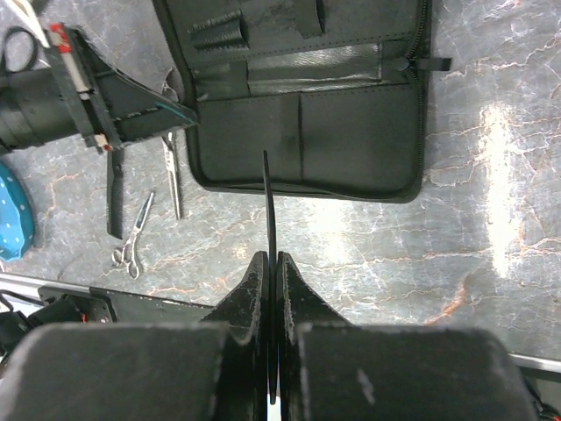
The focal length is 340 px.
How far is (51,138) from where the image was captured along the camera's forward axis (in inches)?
11.21

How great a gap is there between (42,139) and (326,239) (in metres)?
0.261

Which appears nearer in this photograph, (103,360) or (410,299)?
(103,360)

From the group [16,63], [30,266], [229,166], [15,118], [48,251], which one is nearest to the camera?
[15,118]

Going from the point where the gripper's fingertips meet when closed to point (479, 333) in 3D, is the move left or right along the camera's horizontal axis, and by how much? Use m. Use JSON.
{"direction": "right", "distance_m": 0.022}

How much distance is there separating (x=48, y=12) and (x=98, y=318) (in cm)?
43.7

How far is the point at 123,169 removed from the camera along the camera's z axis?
429 mm

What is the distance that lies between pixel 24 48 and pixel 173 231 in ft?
1.025

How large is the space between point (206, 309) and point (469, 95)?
367 mm

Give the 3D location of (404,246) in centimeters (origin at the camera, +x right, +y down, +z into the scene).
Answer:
(10.9, 3.0, 29.7)

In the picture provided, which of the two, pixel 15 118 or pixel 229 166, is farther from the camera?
pixel 229 166

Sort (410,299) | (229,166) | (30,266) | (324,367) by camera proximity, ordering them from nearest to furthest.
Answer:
(324,367) < (410,299) < (229,166) < (30,266)

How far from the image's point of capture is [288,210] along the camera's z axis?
1.111 ft

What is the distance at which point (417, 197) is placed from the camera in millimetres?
280

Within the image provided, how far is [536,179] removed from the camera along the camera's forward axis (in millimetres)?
239

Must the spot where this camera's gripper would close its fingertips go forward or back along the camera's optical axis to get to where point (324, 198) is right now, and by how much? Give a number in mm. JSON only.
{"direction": "forward", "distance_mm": 167}

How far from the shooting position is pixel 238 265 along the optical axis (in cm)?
39.2

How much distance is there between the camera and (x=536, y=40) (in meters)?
0.216

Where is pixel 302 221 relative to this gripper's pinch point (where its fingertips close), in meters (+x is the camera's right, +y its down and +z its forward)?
(0.025, -0.011, 0.186)

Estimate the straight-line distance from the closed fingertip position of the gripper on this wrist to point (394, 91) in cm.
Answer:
17.0

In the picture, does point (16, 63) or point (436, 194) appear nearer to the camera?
point (436, 194)

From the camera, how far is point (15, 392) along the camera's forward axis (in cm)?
3.0

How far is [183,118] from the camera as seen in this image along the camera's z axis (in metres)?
0.331

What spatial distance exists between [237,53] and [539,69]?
0.225 metres

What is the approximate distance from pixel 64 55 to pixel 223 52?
125mm

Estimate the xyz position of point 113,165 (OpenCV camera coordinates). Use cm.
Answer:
(-20.9, -5.8, 43.2)

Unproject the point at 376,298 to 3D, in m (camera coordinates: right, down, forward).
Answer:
(0.093, 0.083, 0.325)
